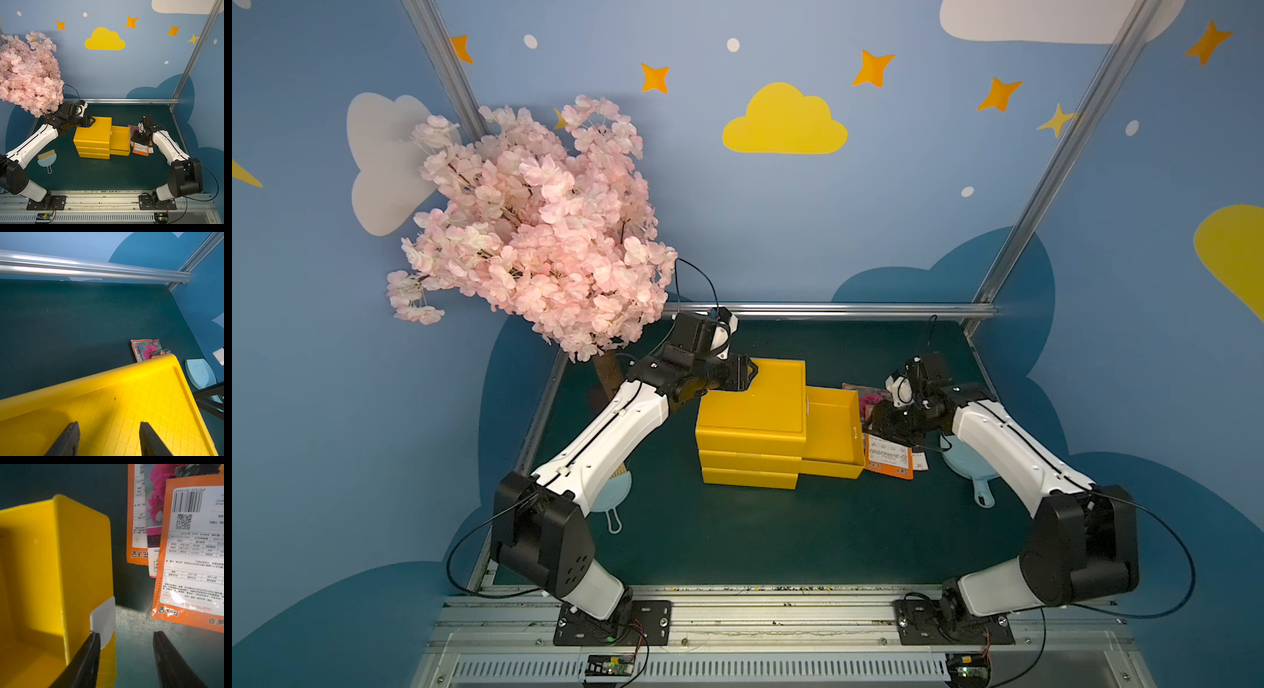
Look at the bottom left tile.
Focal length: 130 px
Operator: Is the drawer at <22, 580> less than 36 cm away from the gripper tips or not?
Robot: yes
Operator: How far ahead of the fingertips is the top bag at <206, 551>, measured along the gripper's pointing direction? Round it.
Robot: 0.09 m
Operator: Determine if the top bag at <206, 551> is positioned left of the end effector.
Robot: no
